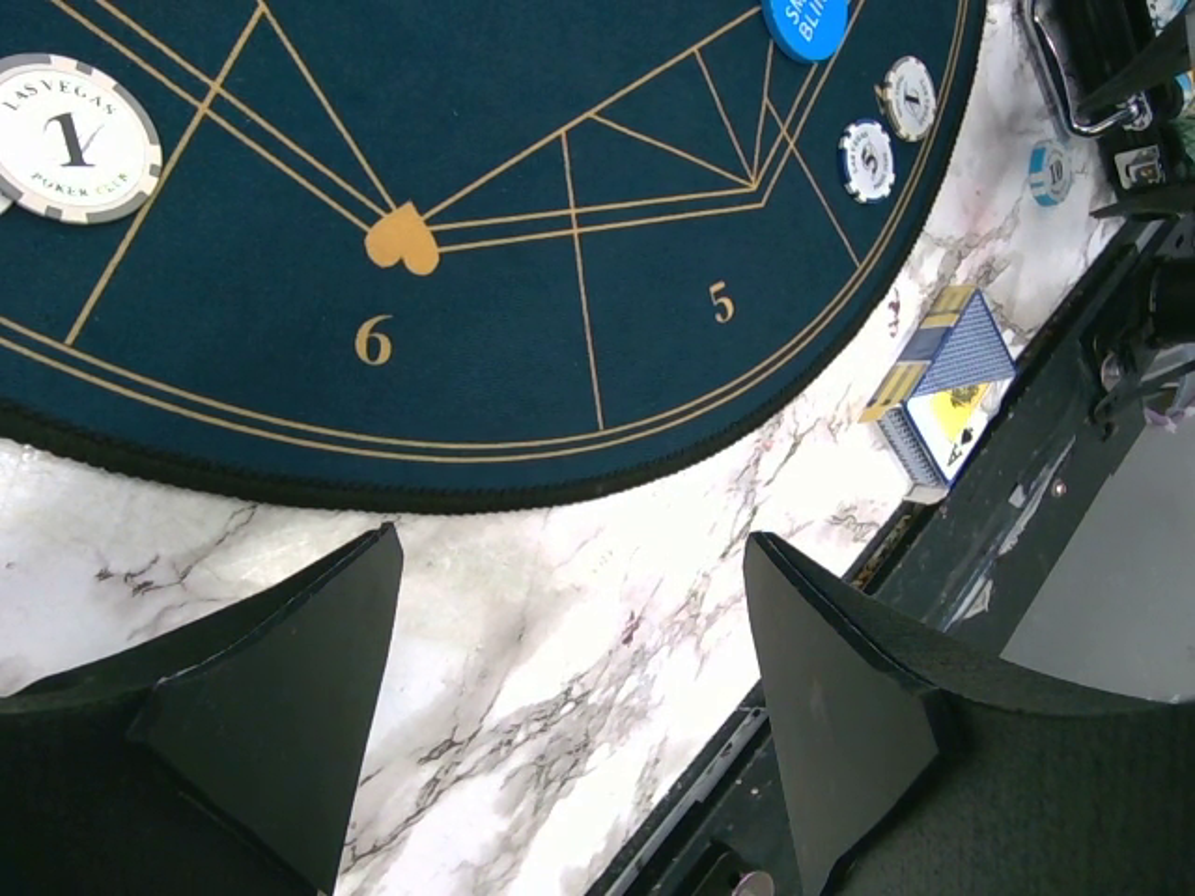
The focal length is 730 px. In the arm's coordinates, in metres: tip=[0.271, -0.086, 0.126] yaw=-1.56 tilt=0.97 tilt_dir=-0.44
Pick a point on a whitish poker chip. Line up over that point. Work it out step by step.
Whitish poker chip: at (81, 148)
Spot straight below the gripper: (403, 504)
Offset right in the picture ~ -0.086 m
Offset up in the picture ~ 0.095 m
Picture right, in the arm's axes = (cos(yaw), sin(yaw)) = (cos(-1.56), sin(-1.56)) = (0.011, -1.000)
Picture up, in the arm's axes = (-sin(yaw), cos(yaw)) = (1.000, 0.011)
Move = offset right * picture right + offset up * picture up = -0.086 * (0.011, -1.000) + 0.095 * (1.000, 0.011) = (0.094, 0.087) m
Target = tip + move = (0.271, -0.086) + (0.094, 0.087) = (0.365, 0.001) m
Length of the move = sqrt(0.094**2 + 0.087**2) = 0.128 m
Lined up before moving (within 0.02 m)? 0.128 >= 0.02, so no
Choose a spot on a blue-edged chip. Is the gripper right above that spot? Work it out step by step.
Blue-edged chip: at (807, 28)
Spot straight below the gripper: (403, 504)
Offset right in the picture ~ 0.175 m
Offset up in the picture ~ 0.201 m
Picture right, in the arm's axes = (cos(yaw), sin(yaw)) = (cos(-1.56), sin(-1.56)) = (0.011, -1.000)
Picture up, in the arm's axes = (-sin(yaw), cos(yaw)) = (1.000, 0.011)
Move = offset right * picture right + offset up * picture up = 0.175 * (0.011, -1.000) + 0.201 * (1.000, 0.011) = (0.203, -0.173) m
Target = tip + move = (0.271, -0.086) + (0.203, -0.173) = (0.474, -0.259) m
Length of the move = sqrt(0.203**2 + (-0.173)**2) = 0.267 m
Lined up (within 0.02 m)? 0.267 >= 0.02, so no
